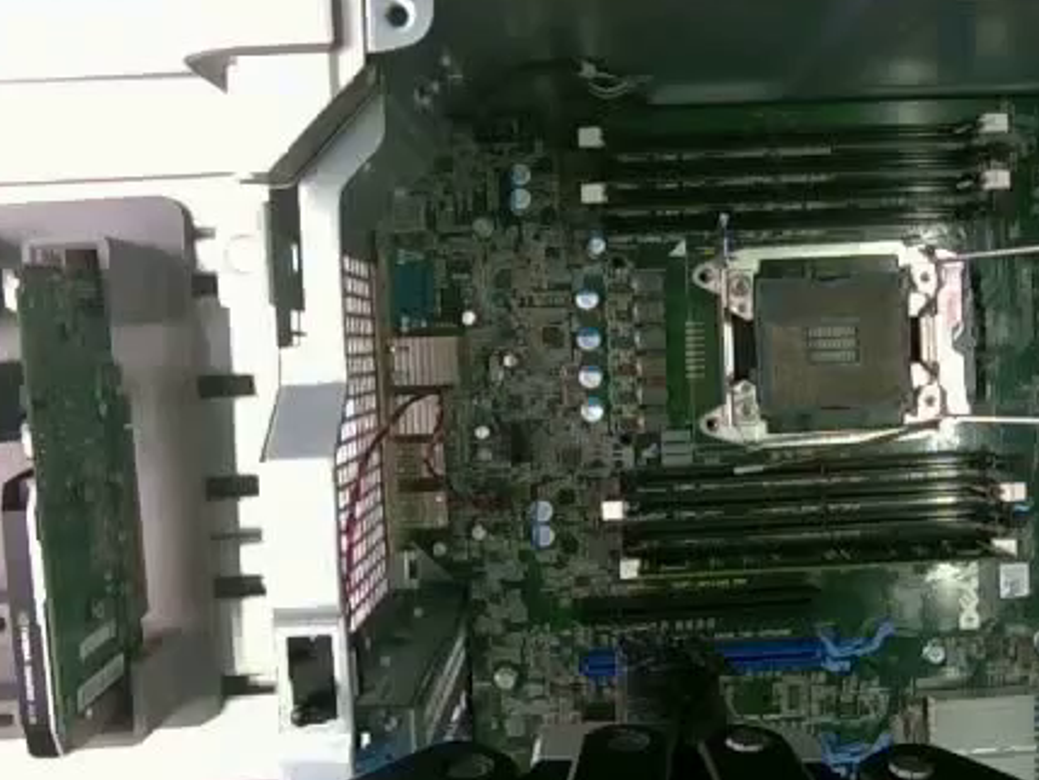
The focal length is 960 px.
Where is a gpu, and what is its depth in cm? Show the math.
Location: (85, 478)
Endpoints: (77, 250), (86, 739)
Size in pixels = √((86 − 77)² + (739 − 250)²) = 489 px
Actual size ≈ 16.3 cm
Distance = focal length × actual size / size in pixels = 960 × 16.3 / 489 = 32.0 cm
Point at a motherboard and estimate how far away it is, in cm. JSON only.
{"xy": [822, 391], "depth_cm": 36.0}
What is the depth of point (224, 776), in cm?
37.8
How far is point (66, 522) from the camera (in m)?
0.305
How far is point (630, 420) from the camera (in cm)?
36.0
